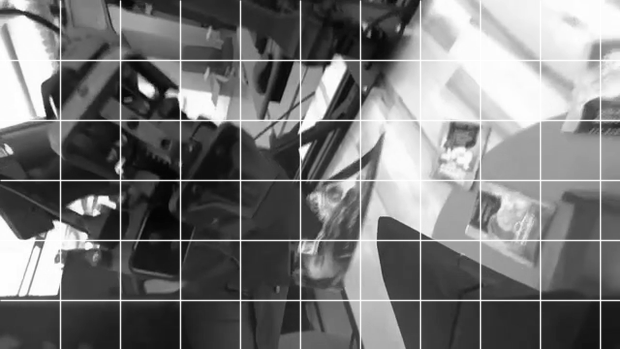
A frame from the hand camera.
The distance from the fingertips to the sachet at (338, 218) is 0.040 m.
